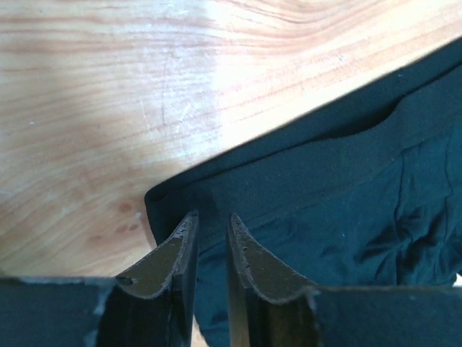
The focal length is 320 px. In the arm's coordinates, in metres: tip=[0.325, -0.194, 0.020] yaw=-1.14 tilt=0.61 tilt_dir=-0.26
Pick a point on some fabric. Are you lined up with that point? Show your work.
Fabric: at (368, 190)
Spot straight below the gripper: (206, 212)
Gap right in the picture ≈ 0.114 m
Gap up in the picture ≈ -0.011 m (measured parallel to the ground, though from here the point appears above the landing spot)
Picture right, in the arm's axes = (cos(yaw), sin(yaw)) = (cos(-1.14), sin(-1.14)) = (0.418, -0.909)
Picture up, in the arm's axes = (-sin(yaw), cos(yaw)) = (0.909, 0.418)
Move = gap right × picture right + gap up × picture up = 0.114 × (0.418, -0.909) + (-0.011) × (0.909, 0.418) = (0.038, -0.108) m
New position = tip + move = (0.325, -0.194) + (0.038, -0.108) = (0.363, -0.302) m
Distance to move = √(0.038² + (-0.108)²) = 0.114 m
Lined up (within 0.02 m)? 0.114 ≥ 0.02, so no
